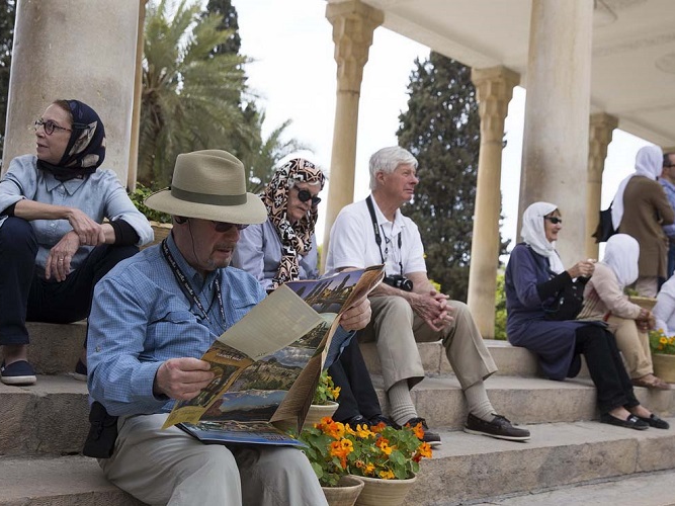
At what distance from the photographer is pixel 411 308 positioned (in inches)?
213

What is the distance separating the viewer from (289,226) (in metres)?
5.16

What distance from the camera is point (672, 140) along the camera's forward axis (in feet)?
70.2

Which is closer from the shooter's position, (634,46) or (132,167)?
(132,167)

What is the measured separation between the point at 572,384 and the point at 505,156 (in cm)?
2224

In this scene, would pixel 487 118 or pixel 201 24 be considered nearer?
pixel 487 118

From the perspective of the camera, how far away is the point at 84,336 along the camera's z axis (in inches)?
173

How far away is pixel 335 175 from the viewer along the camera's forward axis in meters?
13.8

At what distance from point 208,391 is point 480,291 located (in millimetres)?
13407

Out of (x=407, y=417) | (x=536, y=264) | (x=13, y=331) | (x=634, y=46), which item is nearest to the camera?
(x=13, y=331)

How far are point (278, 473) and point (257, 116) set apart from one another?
25.1m

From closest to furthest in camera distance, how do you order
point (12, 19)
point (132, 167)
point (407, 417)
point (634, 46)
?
1. point (407, 417)
2. point (132, 167)
3. point (634, 46)
4. point (12, 19)

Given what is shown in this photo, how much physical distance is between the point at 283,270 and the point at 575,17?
5349 mm

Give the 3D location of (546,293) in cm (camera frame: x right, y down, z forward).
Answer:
(169, 33, 687)

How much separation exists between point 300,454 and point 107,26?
3414 mm

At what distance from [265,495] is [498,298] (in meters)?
22.6

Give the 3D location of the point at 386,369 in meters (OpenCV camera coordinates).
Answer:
(0.29, 0.69, 5.01)

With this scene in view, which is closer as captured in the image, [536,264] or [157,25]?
[536,264]

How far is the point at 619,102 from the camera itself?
18649 mm

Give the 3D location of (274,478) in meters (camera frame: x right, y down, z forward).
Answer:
(-0.20, 0.71, 2.69)

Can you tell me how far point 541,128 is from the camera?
8802 mm

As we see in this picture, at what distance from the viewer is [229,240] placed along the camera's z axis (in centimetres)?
294

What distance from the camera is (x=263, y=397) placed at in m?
2.68
